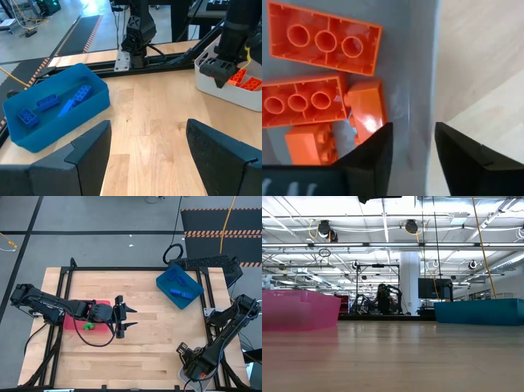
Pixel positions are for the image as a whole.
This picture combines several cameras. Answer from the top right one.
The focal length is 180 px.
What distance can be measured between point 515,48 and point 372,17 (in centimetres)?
11.5

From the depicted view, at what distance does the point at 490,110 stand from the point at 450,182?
0.103m

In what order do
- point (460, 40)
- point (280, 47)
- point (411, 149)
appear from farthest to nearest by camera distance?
point (411, 149) > point (460, 40) > point (280, 47)

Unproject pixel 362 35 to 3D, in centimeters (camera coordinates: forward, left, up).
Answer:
(11.3, 1.9, 4.0)

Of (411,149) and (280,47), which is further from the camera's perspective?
(411,149)

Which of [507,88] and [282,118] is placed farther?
[507,88]

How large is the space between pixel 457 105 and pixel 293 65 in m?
0.135

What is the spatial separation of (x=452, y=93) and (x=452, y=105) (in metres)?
0.012

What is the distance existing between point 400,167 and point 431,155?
0.033 meters

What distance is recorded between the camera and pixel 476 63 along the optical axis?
0.142 m

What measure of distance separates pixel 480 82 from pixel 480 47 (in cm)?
2.9

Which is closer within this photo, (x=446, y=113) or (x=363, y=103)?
(x=363, y=103)

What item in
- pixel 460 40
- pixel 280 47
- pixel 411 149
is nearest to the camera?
pixel 280 47

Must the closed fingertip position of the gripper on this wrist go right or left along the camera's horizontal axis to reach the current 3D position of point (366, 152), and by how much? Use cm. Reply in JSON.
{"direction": "left", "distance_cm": 2.3}

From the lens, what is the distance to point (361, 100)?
0.378 feet

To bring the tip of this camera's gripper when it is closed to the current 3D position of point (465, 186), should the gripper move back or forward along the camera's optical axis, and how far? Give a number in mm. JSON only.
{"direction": "back", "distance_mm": 42}

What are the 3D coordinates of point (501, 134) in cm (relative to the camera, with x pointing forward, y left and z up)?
(16.8, -10.6, -3.6)

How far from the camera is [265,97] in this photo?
126mm

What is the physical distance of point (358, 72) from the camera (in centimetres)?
11.2

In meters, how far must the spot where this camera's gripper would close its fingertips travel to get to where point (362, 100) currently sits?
0.038

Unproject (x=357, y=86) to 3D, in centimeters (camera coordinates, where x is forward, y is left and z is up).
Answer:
(12.1, 2.4, 0.8)

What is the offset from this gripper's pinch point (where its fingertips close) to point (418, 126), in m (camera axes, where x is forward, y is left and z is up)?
(0.025, -0.006, -0.003)

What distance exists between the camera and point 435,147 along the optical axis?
6.59 inches

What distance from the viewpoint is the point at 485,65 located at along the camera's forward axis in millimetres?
143

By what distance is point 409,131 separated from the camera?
152 millimetres

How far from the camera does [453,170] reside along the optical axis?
7.8cm

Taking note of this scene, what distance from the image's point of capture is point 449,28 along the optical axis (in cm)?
13.2
